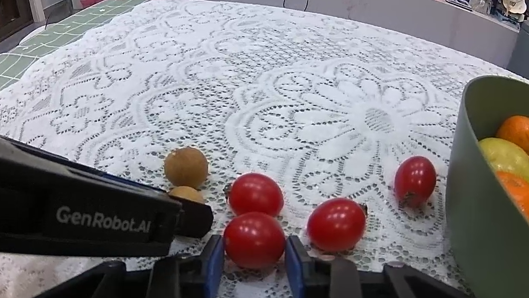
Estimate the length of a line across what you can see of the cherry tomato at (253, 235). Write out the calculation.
Actual size ≈ 2.6 cm
Opposite edges: (249, 212), (260, 269)
Size in the image = √((260 - 249)² + (269 - 212)²) = 58 px
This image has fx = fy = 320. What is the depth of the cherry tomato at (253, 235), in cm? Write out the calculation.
Depth = focal length × actual size / size in the image = 320 × 2.6 / 58 = 14.3 cm
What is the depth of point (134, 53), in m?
0.370
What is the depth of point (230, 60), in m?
0.346
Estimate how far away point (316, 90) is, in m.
0.301
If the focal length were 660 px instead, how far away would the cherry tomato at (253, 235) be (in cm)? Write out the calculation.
Depth = focal length × actual size / size in the image = 660 × 2.6 / 58 = 29.6 cm
